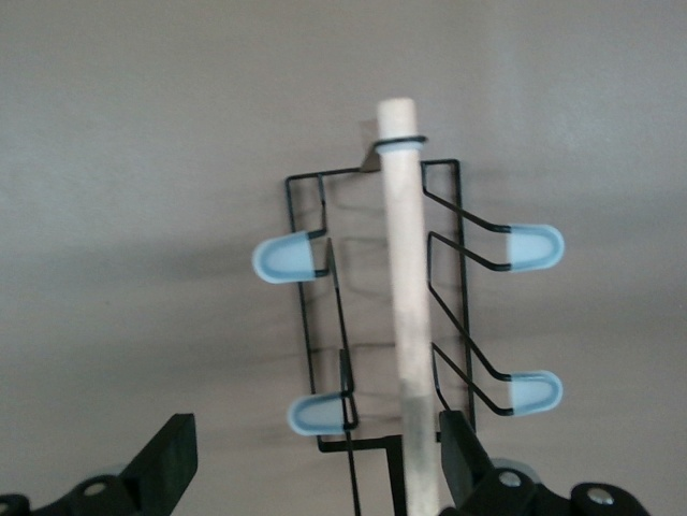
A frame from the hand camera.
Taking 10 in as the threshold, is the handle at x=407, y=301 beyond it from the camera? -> no
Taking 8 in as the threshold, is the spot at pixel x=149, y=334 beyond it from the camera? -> yes
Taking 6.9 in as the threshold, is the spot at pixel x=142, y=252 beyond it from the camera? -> yes
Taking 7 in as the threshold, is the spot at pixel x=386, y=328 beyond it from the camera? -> yes
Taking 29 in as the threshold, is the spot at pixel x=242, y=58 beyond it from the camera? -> no
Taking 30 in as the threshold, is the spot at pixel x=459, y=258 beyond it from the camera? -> no
